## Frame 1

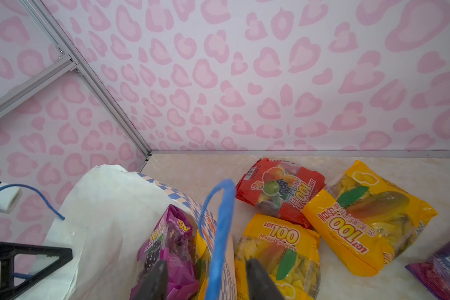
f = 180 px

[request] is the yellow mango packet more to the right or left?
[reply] right
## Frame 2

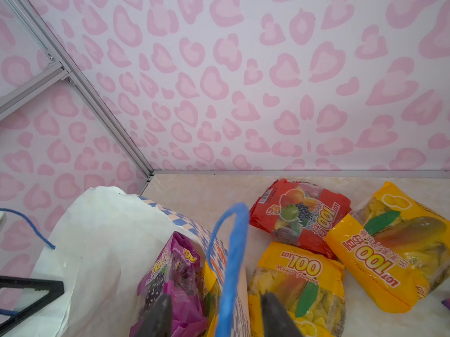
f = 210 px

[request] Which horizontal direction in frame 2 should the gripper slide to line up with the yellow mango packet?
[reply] right
